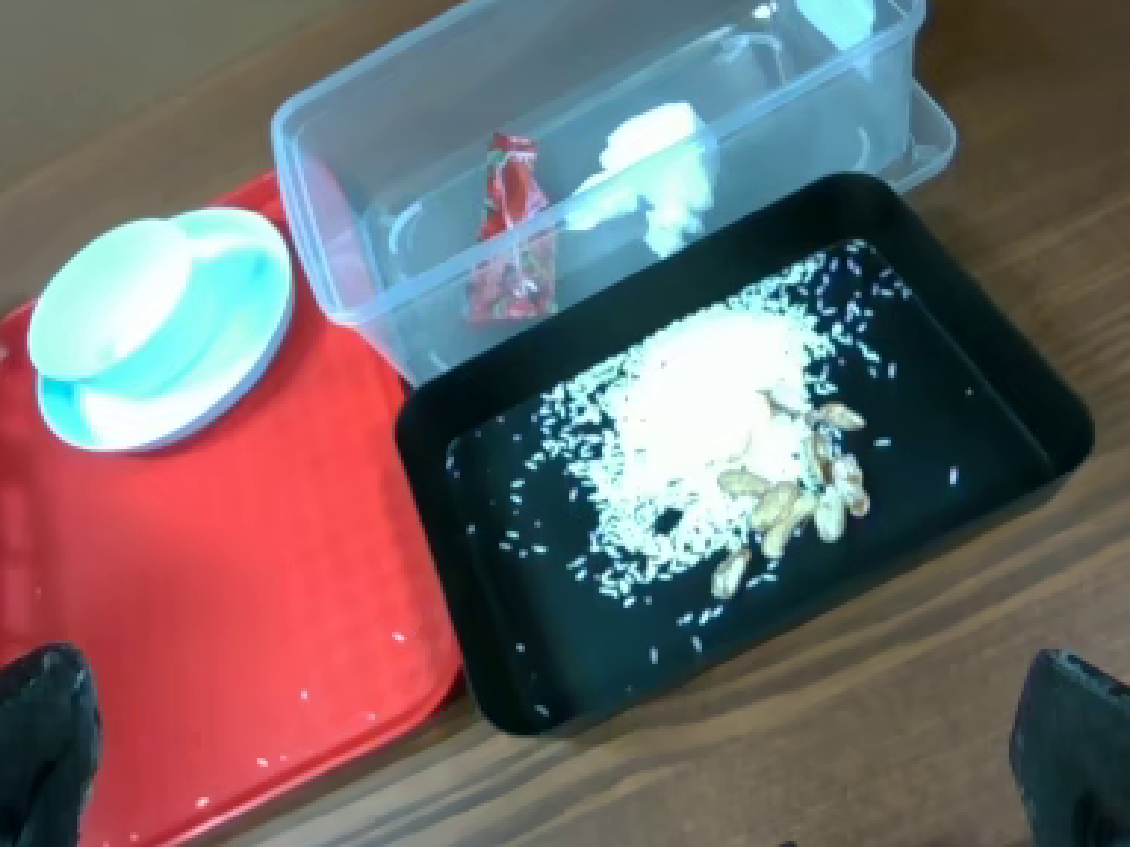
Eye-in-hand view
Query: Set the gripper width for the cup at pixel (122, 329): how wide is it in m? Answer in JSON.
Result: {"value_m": 0.106}
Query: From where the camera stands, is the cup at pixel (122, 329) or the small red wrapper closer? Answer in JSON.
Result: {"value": "small red wrapper"}
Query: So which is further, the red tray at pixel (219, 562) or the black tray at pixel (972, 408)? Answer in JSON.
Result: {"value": "red tray"}
